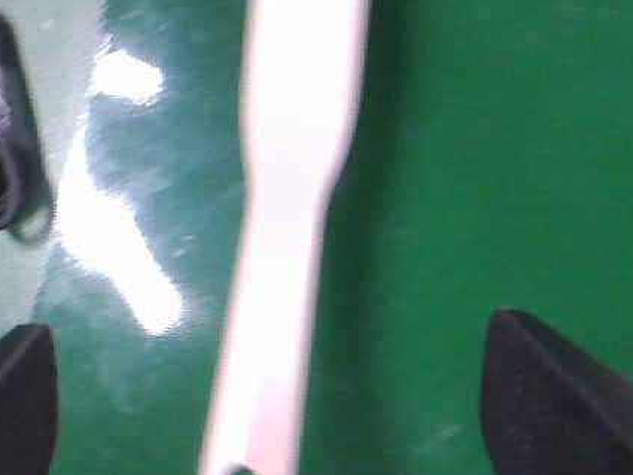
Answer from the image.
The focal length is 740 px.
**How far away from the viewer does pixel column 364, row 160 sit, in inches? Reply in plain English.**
The camera is separated from pixel column 364, row 160 by 11.7 inches.

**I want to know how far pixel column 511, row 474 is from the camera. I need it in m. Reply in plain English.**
In camera coordinates, pixel column 511, row 474 has a depth of 0.107 meters.

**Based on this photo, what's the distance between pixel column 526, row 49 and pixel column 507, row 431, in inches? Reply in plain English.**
The actual distance between pixel column 526, row 49 and pixel column 507, row 431 is close to 8.9 inches.

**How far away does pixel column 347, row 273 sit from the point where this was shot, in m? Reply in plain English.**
The camera is separated from pixel column 347, row 273 by 0.293 meters.

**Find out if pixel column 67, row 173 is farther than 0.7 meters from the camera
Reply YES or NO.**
NO

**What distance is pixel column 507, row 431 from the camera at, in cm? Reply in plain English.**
The z-distance from the camera to pixel column 507, row 431 is 10.8 centimeters.

